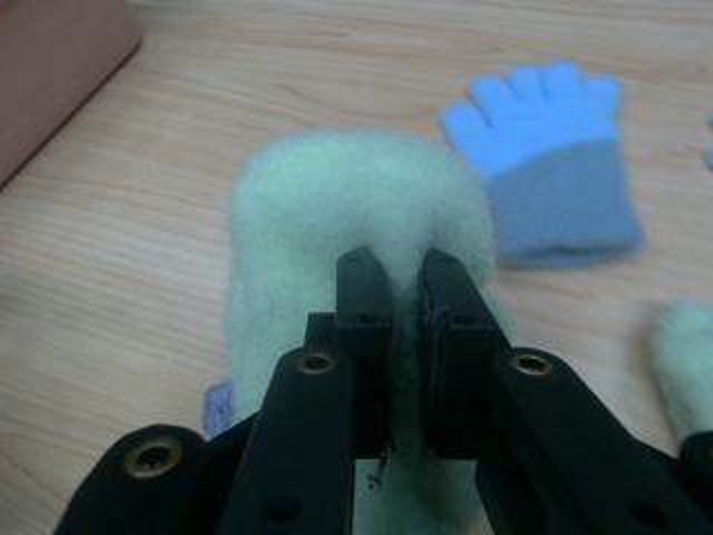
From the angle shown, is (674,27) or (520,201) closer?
(520,201)

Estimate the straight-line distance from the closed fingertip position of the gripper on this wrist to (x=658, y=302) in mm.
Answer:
138

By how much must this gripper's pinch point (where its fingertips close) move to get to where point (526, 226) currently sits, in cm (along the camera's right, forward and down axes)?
(6.2, 8.3, -2.3)

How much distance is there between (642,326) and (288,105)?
0.210m

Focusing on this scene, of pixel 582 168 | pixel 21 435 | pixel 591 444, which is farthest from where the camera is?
pixel 582 168

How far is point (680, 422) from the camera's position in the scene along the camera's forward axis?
0.522 ft

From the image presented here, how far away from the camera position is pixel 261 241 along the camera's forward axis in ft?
0.319

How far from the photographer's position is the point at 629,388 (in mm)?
174

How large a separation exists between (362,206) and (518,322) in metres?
0.124

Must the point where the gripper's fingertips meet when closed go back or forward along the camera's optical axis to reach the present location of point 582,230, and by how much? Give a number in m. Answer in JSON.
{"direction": "forward", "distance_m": 0.077}

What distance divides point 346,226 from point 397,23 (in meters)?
0.271

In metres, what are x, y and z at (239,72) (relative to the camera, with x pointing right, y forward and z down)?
(-0.074, 0.302, -0.123)

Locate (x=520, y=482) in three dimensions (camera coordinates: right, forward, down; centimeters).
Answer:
(2.2, 6.4, 2.8)

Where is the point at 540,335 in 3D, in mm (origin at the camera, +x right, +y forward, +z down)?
(71, 189, 26)

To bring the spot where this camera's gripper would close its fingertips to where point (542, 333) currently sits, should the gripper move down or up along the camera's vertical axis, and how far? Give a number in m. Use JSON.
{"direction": "down", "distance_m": 0.019}

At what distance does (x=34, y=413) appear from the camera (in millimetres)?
189

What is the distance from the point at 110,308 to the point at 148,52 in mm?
201

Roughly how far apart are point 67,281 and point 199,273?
0.210 ft

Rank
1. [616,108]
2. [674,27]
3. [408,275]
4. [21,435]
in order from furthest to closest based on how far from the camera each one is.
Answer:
[674,27], [616,108], [21,435], [408,275]

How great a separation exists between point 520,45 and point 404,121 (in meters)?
0.095

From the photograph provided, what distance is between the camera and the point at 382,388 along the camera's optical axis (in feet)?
0.249

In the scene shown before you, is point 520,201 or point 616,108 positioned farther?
point 616,108

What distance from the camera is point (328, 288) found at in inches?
3.81

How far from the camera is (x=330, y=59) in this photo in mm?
300

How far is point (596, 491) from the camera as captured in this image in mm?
48

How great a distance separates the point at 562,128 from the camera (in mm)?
232
